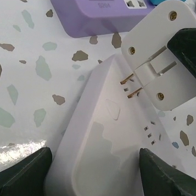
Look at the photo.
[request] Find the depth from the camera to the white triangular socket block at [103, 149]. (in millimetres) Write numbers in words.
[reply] one hundred thirty-one millimetres
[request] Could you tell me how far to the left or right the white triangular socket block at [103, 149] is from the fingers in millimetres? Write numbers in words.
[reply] six millimetres to the right
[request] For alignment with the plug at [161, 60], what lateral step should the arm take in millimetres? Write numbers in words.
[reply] forty-seven millimetres to the right
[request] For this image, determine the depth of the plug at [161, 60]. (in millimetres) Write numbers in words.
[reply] one hundred forty-nine millimetres
